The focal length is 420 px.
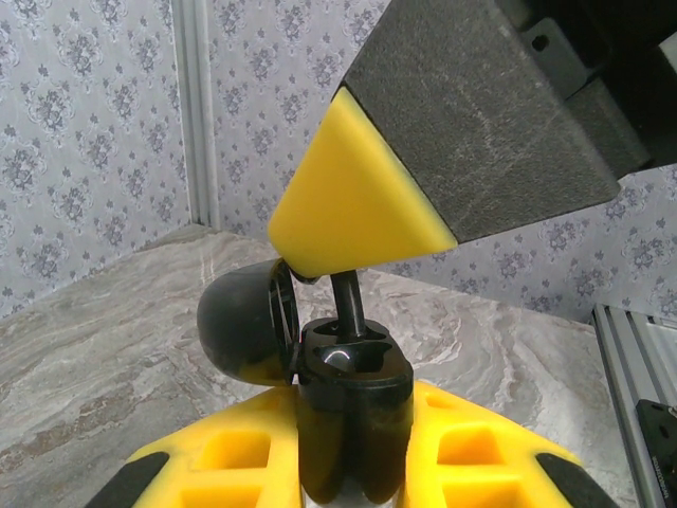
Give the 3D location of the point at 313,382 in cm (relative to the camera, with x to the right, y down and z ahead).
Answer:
(-0.5, 2.0, 6.6)

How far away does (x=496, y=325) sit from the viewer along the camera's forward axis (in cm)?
57.3

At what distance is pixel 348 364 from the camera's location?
0.077 m

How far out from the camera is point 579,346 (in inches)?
21.44

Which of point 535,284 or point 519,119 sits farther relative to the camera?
point 535,284

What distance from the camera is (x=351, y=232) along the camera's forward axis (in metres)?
0.081

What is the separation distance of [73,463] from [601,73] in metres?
0.442

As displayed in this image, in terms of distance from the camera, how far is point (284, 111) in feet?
2.339

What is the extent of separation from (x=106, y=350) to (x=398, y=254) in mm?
495

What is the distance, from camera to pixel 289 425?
0.069m

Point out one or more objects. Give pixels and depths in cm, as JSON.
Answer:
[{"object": "charging case", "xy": [344, 402], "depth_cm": 6.3}, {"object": "black earbud", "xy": [348, 302], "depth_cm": 8.8}]

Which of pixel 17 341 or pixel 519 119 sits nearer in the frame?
pixel 519 119

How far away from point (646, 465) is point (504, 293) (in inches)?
13.19

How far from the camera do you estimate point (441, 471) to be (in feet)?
0.187

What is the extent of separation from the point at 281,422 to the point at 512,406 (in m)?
0.440

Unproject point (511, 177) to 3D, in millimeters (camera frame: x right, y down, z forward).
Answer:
(29, -13, 72)

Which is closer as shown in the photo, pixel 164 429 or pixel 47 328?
pixel 164 429

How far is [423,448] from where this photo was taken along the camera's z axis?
63 mm
